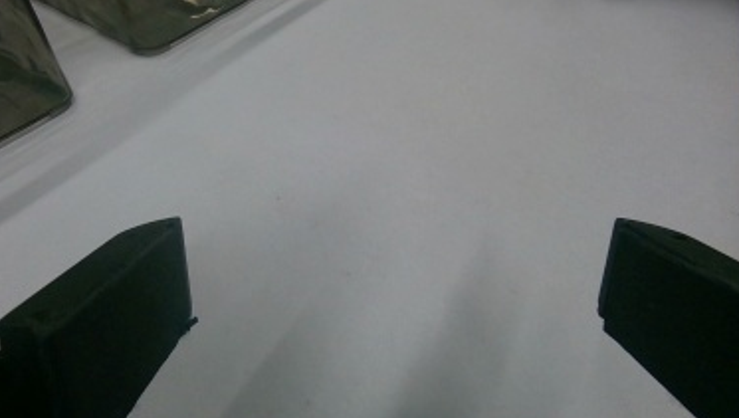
Operator: How much distance separates the camera from the spot at pixel x=496, y=191? A rough figure will do.
Robot: 0.18 meters.
Operator: How far away from the viewer does the spot at pixel x=524, y=286 sit? A rough figure will do.
Robot: 0.15 meters.
Operator: Tell me how far into the scene the spot at pixel x=605, y=351 sits, measured from the camera. A rough figure will do.
Robot: 0.14 meters.
Operator: Find the distance between the spot at pixel x=442, y=397 and the camera. A rough figure will do.
Robot: 0.12 meters.
Operator: Check: the spot at pixel x=58, y=183 nearer than 0.06 meters to camera?
Robot: No.
Operator: What's the 3D distance the spot at pixel x=474, y=403 to the spot at pixel x=58, y=183? A rough figure will do.
Robot: 0.16 meters.
Operator: Range to the spot at pixel x=474, y=403? A rough figure will do.
Robot: 0.12 meters.
